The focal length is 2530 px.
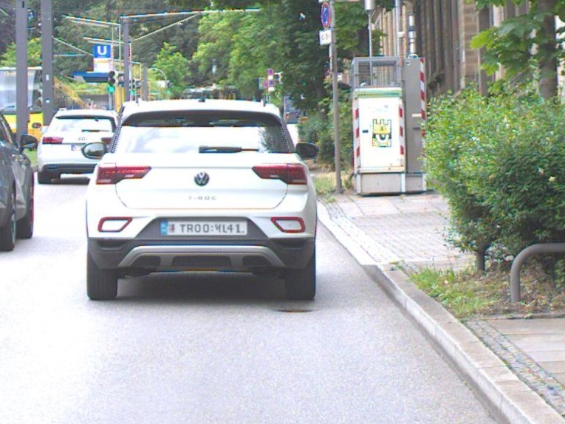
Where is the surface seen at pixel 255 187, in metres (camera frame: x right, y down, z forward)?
(-0.20, -0.18, 18.41)

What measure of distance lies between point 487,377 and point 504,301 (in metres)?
3.12

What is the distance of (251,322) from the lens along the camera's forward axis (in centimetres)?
1773

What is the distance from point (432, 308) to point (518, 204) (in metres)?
1.74

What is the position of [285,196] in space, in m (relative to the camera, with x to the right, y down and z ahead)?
(0.02, -0.12, 18.46)

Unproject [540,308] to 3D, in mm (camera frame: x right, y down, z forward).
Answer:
(1607, 596, 15764)

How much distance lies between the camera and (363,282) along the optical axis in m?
21.4

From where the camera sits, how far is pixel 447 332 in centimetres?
1617

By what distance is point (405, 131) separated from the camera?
3767 cm

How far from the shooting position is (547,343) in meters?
14.3

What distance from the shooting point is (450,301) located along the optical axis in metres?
17.6

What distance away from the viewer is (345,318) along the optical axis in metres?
18.1

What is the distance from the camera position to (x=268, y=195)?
726 inches

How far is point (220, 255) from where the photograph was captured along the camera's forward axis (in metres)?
18.3
